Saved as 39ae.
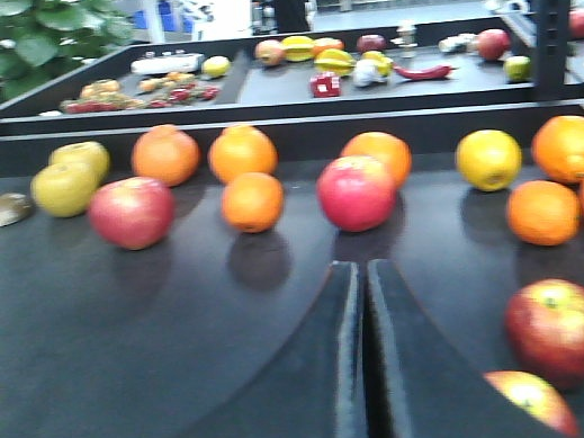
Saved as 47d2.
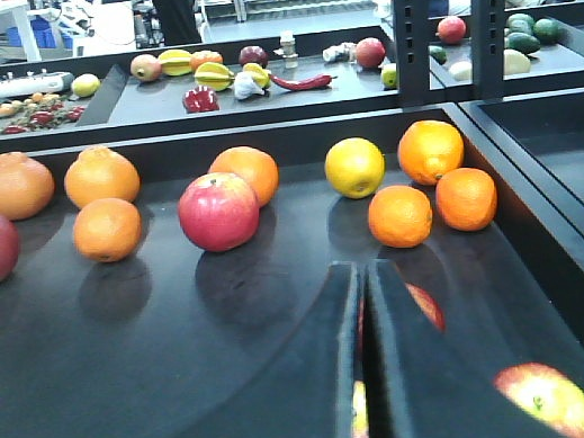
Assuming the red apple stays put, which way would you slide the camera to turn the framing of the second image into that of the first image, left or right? right
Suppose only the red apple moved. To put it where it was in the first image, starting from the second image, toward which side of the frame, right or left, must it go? left
